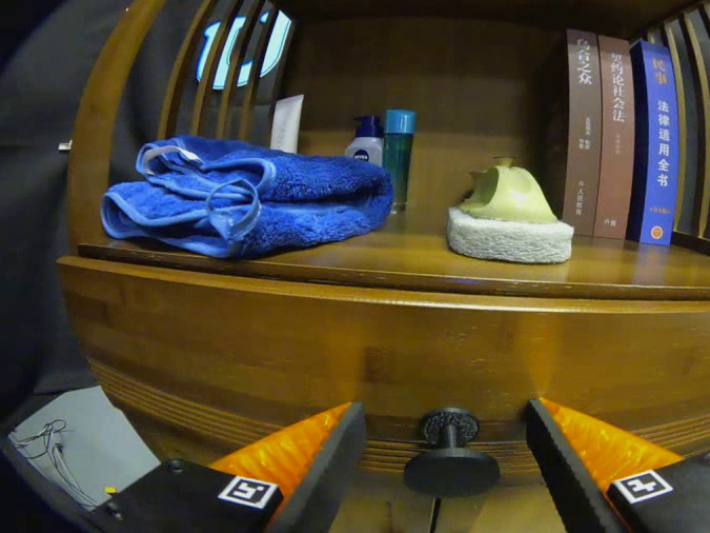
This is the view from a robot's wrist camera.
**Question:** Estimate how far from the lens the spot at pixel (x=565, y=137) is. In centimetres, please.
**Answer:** about 26.9cm

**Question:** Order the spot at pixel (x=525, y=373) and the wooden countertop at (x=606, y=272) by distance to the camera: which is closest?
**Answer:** the spot at pixel (x=525, y=373)

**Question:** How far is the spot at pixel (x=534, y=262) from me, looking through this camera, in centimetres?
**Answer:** about 16.2cm

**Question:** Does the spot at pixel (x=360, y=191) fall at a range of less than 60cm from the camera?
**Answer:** yep

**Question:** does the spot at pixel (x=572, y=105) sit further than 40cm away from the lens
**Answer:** nope

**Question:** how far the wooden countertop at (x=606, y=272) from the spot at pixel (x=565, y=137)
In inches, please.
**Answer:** about 8.4in

